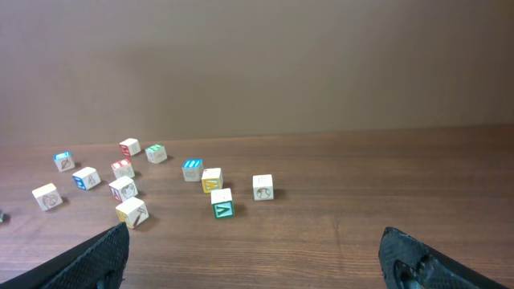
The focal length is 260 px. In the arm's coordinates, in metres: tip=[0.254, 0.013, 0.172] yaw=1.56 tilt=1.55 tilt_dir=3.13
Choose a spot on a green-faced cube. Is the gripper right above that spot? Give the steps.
Green-faced cube: pixel (222, 203)
Where the gripper would land: below the picture
Offset right in the picture ≈ -0.059 m
Offset up in the picture ≈ 0.226 m
Picture right, in the arm's axes = (cos(yaw), sin(yaw)) = (cos(1.56), sin(1.56)) = (0.011, 1.000)
Picture up, in the arm's axes = (-sin(yaw), cos(yaw)) = (-1.000, 0.011)
Move = offset right * picture right + offset up * picture up = -0.059 * (0.011, 1.000) + 0.226 * (-1.000, 0.011) = (-0.227, -0.057) m
Target = tip + move = (0.254, 0.013) + (-0.227, -0.057) = (0.027, -0.044) m
Length of the move = sqrt((-0.227)^2 + (-0.057)^2) = 0.234 m
Lined up (within 0.02 m)? 0.234 >= 0.02, so no
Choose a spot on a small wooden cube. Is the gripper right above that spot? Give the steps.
Small wooden cube: pixel (131, 209)
Where the gripper would land: below the picture
Offset right in the picture ≈ -0.188 m
Offset up in the picture ≈ 0.221 m
Picture right, in the arm's axes = (cos(yaw), sin(yaw)) = (cos(1.56), sin(1.56)) = (0.011, 1.000)
Picture up, in the arm's axes = (-sin(yaw), cos(yaw)) = (-1.000, 0.011)
Move = offset right * picture right + offset up * picture up = -0.188 * (0.011, 1.000) + 0.221 * (-1.000, 0.011) = (-0.223, -0.186) m
Target = tip + move = (0.254, 0.013) + (-0.223, -0.186) = (0.031, -0.173) m
Length of the move = sqrt((-0.223)^2 + (-0.186)^2) = 0.290 m
Lined up (within 0.02 m)? 0.290 >= 0.02, so no
